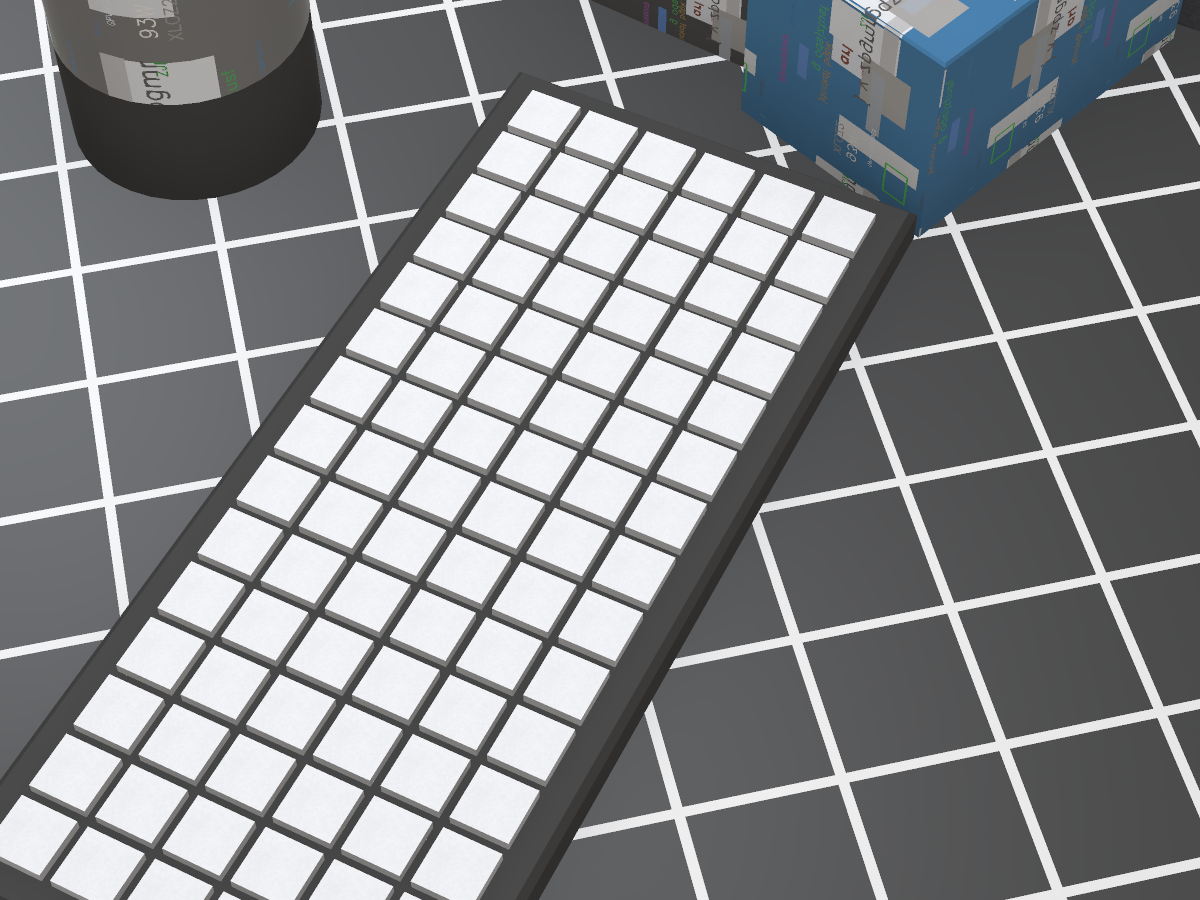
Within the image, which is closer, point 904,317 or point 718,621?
point 718,621

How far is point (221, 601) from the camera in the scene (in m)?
0.63

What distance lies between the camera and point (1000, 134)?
2.358ft

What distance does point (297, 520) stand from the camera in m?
0.64

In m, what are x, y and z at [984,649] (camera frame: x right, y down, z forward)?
(0.100, 0.052, 0.637)

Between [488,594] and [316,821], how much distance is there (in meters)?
0.08

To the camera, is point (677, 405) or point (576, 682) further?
point (677, 405)

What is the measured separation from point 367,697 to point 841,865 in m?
0.12

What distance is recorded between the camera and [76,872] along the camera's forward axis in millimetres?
580

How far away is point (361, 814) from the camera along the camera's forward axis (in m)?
0.59

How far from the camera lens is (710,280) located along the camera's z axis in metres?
0.69

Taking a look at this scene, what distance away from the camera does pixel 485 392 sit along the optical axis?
0.67 meters

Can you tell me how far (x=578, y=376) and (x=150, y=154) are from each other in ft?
0.49

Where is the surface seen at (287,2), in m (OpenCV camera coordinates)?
(-0.089, -0.127, 0.697)

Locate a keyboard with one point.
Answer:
[461, 530]

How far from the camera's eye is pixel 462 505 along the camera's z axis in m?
0.64

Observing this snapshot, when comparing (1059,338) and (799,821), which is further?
(1059,338)

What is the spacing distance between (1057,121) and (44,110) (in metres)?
0.31
